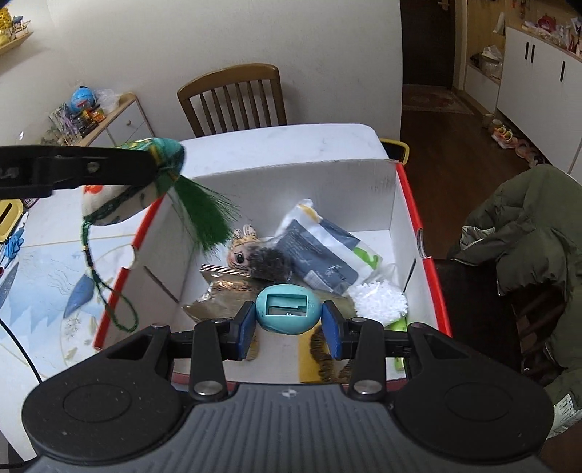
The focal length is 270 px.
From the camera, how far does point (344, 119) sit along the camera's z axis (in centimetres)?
121.9

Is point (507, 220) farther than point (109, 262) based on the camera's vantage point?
Yes

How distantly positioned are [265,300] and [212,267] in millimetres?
183

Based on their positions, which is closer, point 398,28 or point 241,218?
point 241,218

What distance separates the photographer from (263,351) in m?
0.27

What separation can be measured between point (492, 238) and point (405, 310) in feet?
1.52

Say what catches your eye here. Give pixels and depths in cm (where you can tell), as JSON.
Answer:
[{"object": "green jacket", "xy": [527, 233]}, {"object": "plush toy", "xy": [251, 255], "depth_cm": 30.7}, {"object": "blue-grey packet", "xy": [317, 255], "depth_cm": 28.3}, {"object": "printed mat", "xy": [47, 277]}, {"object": "teal egg-shaped sharpener", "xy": [287, 309], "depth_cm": 14.4}, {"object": "gold foil pouch", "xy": [222, 298], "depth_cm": 27.3}]

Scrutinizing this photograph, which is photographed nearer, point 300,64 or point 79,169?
point 79,169

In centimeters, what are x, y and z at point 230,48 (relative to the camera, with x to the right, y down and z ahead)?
(-25.5, -84.7, 94.7)

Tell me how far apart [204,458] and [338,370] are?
20.0cm

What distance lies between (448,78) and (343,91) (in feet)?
6.91

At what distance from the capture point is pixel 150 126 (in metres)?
1.24

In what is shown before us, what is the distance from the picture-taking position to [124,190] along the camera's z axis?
11.9 cm

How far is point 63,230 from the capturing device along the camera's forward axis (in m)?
0.50

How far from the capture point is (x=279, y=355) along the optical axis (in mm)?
265

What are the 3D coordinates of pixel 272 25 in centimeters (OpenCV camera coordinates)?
(-6.5, -90.3, 86.6)

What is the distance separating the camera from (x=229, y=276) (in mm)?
290

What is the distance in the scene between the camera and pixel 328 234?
0.896 feet
